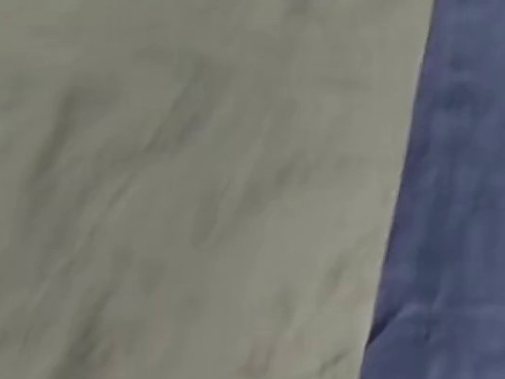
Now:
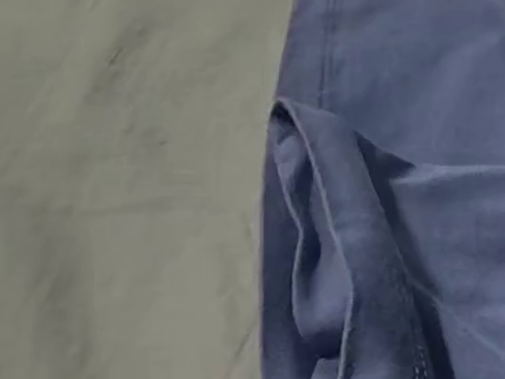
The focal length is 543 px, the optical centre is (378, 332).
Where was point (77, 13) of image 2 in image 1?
out of view
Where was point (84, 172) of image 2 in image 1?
[284, 63]
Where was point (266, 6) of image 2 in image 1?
out of view
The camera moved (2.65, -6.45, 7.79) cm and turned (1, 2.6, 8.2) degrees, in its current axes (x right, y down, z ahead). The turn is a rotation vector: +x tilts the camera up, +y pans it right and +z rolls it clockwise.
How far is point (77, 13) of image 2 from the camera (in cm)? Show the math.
In image 1: out of view, so can't triangulate
Depth by eye ≈ 22.1 cm
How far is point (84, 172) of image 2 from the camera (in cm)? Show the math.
In image 1: (284, 63)
Lens distortion: too large to triangulate
Depth by eye ≈ 16.7 cm
